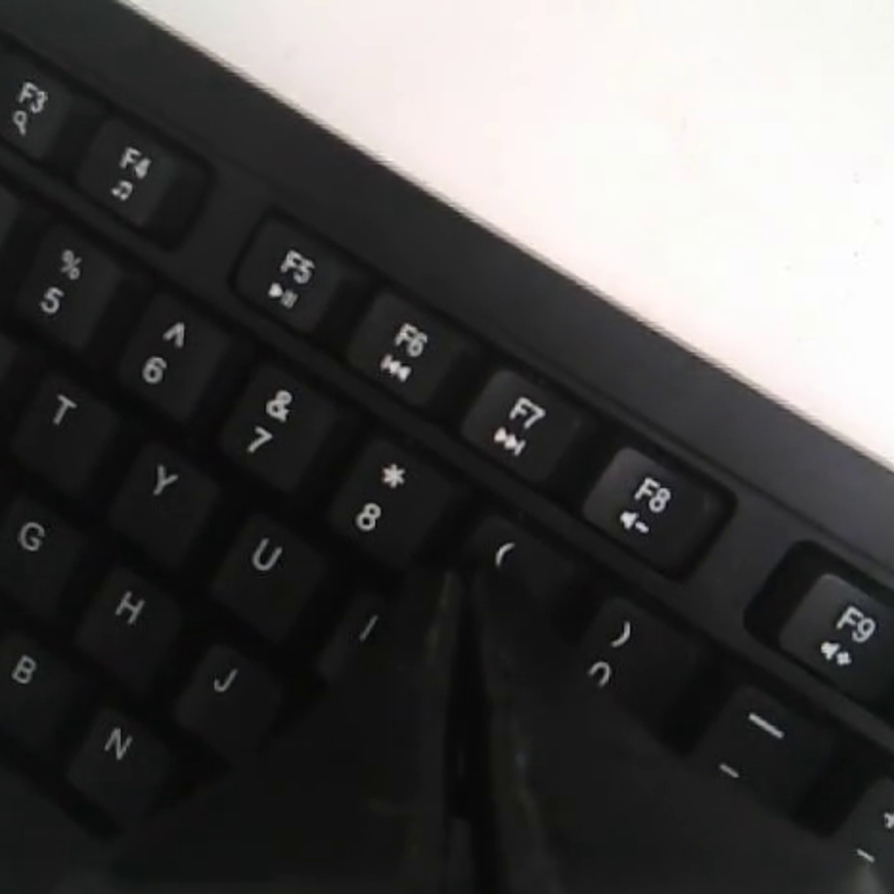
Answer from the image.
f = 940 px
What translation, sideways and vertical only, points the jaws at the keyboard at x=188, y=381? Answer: Shift 4.0 centimeters to the left and 3.1 centimeters up.
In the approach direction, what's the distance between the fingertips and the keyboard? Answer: Looks like 3.1 centimeters.
